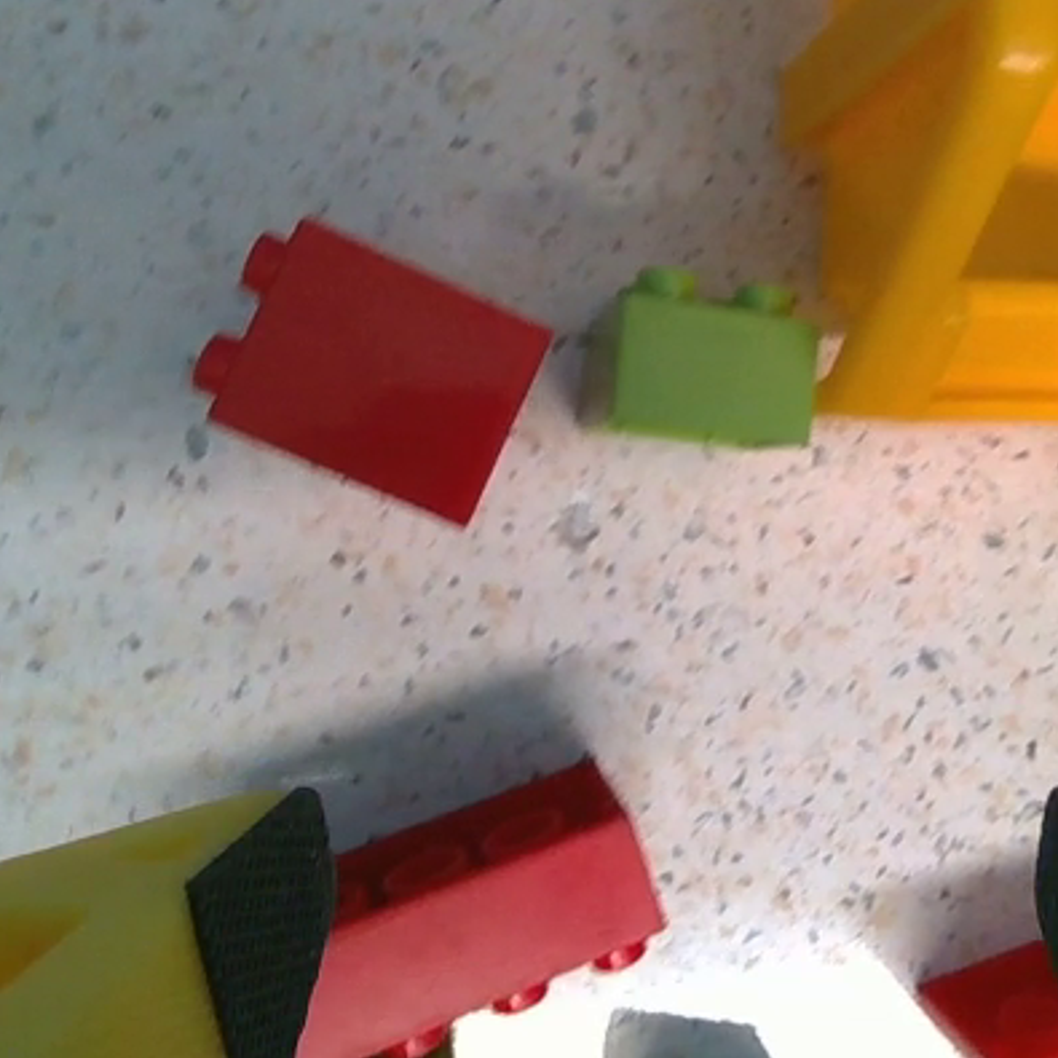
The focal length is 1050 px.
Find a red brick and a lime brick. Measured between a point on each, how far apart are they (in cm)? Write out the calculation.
Red brick: at (472, 914), depth: about 14.9 cm
Lime brick: at (705, 365), depth: about 15.7 cm
Gap in the image plane: about 8.6 cm
Depth gap = 15.7 - 14.9 = 0.8 cm
Straight-line distance = sqrt(gap in the image plane^2 + depth gap^2) = sqrt(8.6^2 + 0.8^2) = 8.6 cm
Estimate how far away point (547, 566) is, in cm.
18.2
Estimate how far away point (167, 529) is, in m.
0.167
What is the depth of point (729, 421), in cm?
15.8
